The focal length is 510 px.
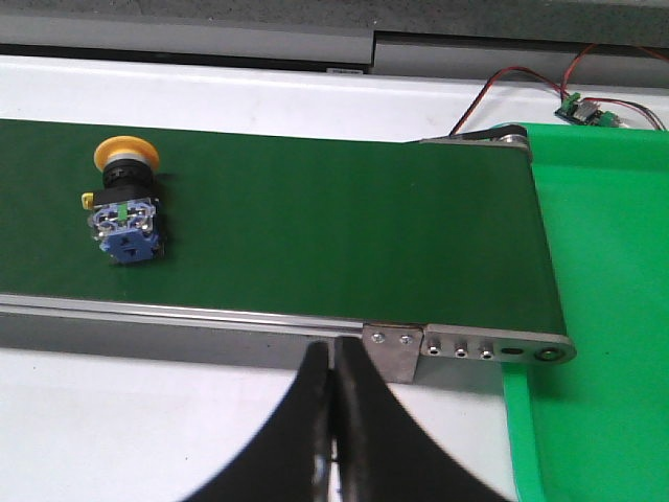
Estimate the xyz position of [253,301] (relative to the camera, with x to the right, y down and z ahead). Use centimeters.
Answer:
(-4.4, 3.5, 29.0)

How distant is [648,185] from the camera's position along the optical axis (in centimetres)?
43.8

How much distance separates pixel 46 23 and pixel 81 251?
353mm

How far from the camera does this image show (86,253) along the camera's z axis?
309 mm

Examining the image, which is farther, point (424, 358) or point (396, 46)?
point (396, 46)

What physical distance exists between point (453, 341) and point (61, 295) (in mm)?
219

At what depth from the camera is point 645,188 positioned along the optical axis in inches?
17.16

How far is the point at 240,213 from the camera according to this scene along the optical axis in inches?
13.01

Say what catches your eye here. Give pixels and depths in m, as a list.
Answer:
- small board (580,105): 0.494 m

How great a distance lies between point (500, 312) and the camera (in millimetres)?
285

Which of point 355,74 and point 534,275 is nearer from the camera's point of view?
point 534,275

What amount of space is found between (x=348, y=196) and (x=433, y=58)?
0.864 ft

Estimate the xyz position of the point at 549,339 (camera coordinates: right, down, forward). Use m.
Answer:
(0.115, 0.053, 0.274)

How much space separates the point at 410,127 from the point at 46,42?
1.310 feet

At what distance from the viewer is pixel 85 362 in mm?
339

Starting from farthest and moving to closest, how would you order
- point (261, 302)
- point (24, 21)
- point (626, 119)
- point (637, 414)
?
1. point (24, 21)
2. point (626, 119)
3. point (637, 414)
4. point (261, 302)

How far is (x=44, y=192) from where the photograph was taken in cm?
34.0

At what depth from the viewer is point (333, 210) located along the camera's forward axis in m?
0.333
